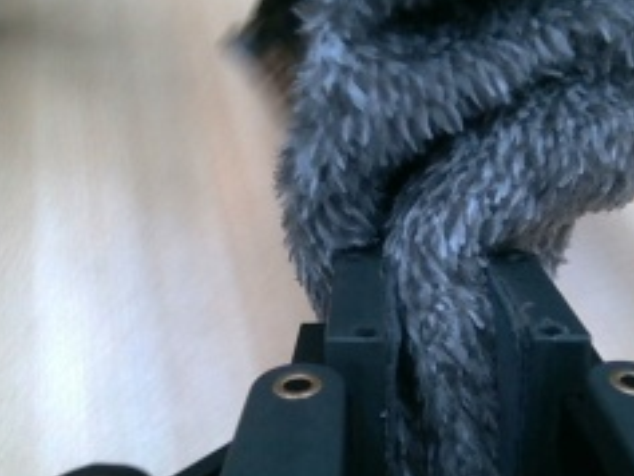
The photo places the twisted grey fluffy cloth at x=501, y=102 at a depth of 3.5 inches.
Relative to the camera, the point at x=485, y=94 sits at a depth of 3.4 inches.
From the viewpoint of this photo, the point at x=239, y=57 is 10.7 inches away.
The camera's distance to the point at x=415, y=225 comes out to 3.5 inches.
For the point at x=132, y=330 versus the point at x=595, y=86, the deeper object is the point at x=132, y=330.
